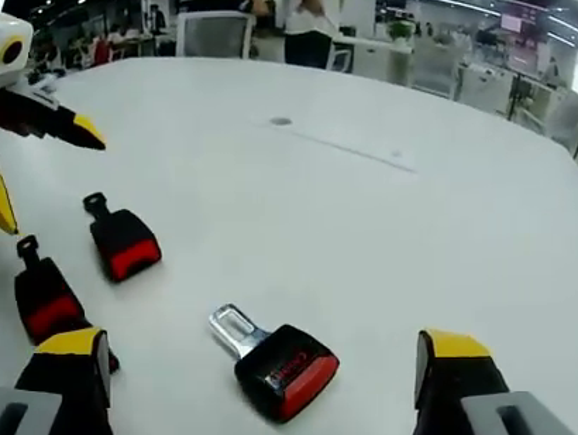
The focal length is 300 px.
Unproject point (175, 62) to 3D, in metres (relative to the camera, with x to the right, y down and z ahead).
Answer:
(-0.488, -0.691, 1.134)

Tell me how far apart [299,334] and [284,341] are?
0.011 meters

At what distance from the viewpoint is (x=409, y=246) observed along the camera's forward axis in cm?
29.5

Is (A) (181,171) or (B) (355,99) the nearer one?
(A) (181,171)

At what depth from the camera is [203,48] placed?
138.1 centimetres

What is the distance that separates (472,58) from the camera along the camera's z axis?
12.551 feet

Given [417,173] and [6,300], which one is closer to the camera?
[6,300]

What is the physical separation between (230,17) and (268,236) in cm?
149.4

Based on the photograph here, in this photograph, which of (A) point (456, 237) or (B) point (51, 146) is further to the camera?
(B) point (51, 146)

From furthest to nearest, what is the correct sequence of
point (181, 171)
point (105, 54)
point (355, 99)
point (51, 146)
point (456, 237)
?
point (105, 54) → point (355, 99) → point (51, 146) → point (181, 171) → point (456, 237)

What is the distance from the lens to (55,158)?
15.90 inches

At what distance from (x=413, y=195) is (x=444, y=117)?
525 millimetres

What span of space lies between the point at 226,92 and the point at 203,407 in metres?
0.726

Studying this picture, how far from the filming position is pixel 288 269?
0.851ft

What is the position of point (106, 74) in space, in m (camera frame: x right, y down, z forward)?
(-0.815, -0.659, 1.063)

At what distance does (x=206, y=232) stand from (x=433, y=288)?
227 mm

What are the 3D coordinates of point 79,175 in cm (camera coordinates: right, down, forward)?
(-30.8, -6.1, 36.2)

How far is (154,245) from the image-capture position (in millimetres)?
239

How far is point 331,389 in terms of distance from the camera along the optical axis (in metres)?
0.172

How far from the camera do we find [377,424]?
151mm

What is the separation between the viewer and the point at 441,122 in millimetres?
704

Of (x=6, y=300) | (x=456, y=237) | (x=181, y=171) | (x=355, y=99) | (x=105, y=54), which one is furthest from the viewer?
(x=105, y=54)

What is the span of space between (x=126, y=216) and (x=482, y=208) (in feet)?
1.494
